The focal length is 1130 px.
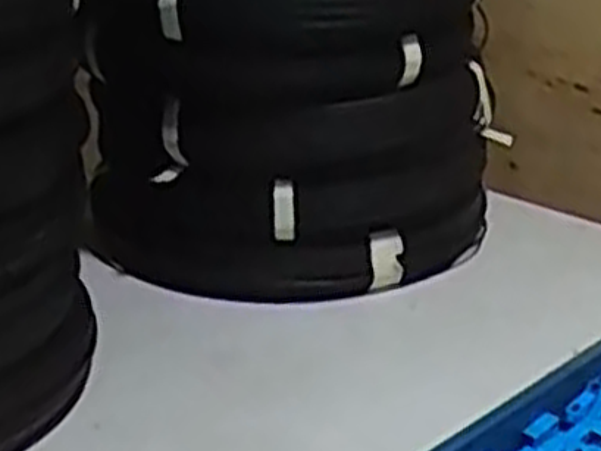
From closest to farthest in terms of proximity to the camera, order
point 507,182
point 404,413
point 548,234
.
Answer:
point 404,413 → point 548,234 → point 507,182

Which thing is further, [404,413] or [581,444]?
[404,413]

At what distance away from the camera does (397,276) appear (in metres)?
0.797

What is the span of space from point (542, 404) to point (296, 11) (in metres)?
0.294

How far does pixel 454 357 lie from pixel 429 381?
0.036 meters

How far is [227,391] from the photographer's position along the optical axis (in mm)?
687

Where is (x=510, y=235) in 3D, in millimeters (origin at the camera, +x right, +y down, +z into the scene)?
(166, 8, 883)

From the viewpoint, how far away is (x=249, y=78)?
740mm

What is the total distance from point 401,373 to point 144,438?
0.175 m

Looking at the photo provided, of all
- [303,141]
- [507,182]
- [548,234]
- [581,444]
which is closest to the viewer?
[581,444]

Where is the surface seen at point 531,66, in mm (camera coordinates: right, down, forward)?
(214, -147, 1041)

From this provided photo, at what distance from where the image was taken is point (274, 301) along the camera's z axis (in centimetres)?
78.6

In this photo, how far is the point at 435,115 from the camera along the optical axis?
78.0 centimetres

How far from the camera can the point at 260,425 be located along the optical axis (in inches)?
25.95

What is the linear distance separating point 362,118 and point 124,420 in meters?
0.253

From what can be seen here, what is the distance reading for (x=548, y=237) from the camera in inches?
34.95

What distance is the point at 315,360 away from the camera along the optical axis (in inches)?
28.52

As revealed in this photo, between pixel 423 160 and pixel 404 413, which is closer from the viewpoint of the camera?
pixel 404 413

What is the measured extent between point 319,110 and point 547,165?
1.280ft

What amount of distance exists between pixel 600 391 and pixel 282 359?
0.672 feet

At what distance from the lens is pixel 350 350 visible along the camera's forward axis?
736mm

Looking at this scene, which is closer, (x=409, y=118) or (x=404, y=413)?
(x=404, y=413)

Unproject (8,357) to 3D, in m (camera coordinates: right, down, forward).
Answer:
(-0.155, 0.070, 0.601)
